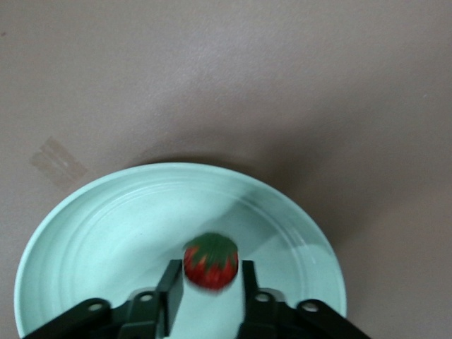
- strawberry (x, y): column 211, row 262
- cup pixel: not in the image
